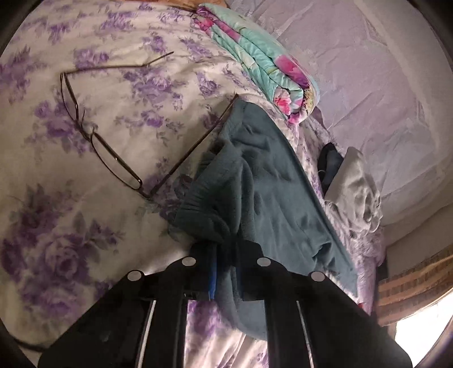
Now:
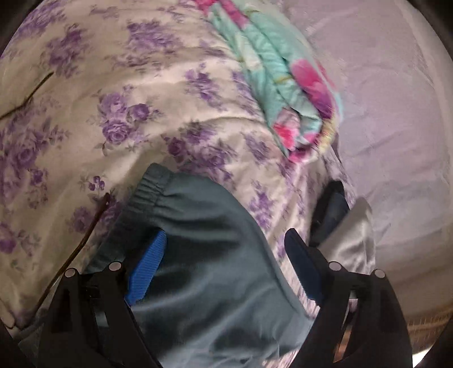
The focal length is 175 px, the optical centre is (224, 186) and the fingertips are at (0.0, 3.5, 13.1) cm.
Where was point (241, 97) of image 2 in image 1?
[250, 85]
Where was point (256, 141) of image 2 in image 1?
[267, 108]
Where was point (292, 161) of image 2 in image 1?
[291, 123]
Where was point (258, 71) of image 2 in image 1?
[255, 68]
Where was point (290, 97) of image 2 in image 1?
[280, 81]
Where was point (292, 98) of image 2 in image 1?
[281, 81]
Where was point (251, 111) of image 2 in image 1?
[258, 92]
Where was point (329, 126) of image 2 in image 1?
[309, 92]
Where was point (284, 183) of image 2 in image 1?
[291, 132]
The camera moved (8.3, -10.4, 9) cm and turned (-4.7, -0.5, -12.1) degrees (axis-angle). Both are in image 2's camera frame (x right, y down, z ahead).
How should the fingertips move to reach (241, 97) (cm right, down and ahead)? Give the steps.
In image 1: (250, 85)
Lens distortion: too large to triangulate
Estimated depth: about 21.7 cm
Right of the camera: about 2.2 cm
Down from the camera: about -12.1 cm
From the fingertips = (right, down, depth) - fingertips = (2.2, -12.1, 21.7) - (0.0, 3.5, 13.1) = (2.2, -15.6, 8.6) cm
Between the fingers? no
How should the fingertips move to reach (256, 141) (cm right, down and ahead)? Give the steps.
In image 1: (267, 108)
Lens distortion: too large to triangulate
Estimated depth: about 22.0 cm
Right of the camera: about 4.2 cm
Down from the camera: about -5.7 cm
From the fingertips = (right, down, depth) - fingertips = (4.2, -5.7, 22.0) - (0.0, 3.5, 13.1) = (4.2, -9.2, 8.9) cm
Between the fingers? no
